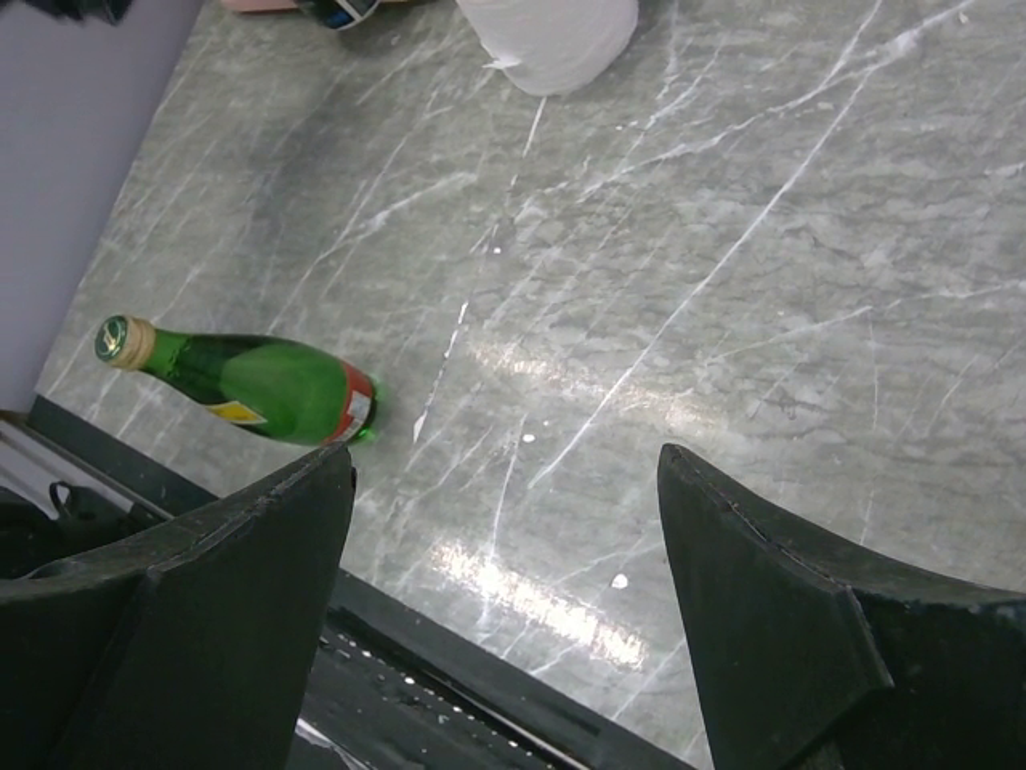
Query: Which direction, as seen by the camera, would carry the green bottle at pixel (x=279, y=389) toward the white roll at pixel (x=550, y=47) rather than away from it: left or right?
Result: right
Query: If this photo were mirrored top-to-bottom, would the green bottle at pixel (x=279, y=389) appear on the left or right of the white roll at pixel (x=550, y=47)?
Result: left
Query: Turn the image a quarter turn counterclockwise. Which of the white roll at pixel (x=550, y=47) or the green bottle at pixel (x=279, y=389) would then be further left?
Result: the white roll
